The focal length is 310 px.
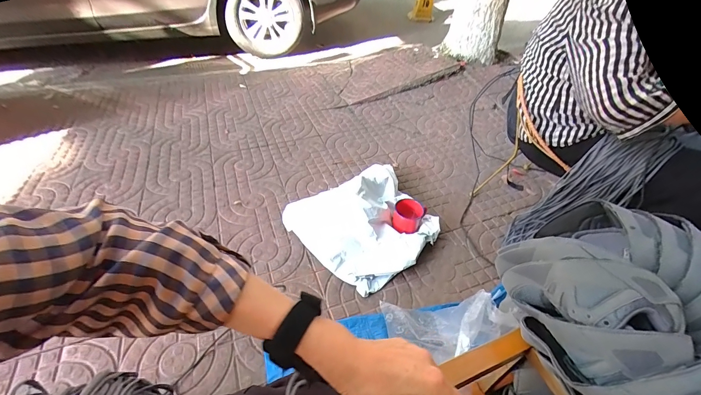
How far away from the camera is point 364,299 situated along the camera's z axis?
87.2 centimetres

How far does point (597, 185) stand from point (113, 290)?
0.970 metres

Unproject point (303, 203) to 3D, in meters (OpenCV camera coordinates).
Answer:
(-0.155, 0.019, 1.029)

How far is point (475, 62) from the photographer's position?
6.385ft

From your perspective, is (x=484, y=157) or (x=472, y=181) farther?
(x=484, y=157)

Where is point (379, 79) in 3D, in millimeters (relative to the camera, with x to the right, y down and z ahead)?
(180, -727, 1919)

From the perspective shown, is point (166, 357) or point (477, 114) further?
point (477, 114)

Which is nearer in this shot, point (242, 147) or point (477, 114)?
point (242, 147)

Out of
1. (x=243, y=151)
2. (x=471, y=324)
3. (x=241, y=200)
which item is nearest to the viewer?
(x=471, y=324)

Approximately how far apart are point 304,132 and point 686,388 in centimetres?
146.3

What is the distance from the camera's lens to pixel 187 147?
57.41 inches

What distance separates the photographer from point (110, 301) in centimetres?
22.8

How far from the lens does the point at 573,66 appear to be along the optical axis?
0.757 meters

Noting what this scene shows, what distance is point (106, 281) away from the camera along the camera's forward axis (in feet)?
0.708

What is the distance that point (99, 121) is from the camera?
1.688 metres

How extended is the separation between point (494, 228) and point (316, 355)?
3.335 ft

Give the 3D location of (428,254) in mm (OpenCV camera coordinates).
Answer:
(254, 184, 1012)

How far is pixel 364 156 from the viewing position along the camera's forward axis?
55.83 inches

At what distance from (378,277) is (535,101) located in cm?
66.5

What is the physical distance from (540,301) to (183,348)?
783mm

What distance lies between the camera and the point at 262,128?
1.573m

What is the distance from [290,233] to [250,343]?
0.355 metres

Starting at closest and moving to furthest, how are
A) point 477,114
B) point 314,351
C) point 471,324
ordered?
1. point 314,351
2. point 471,324
3. point 477,114
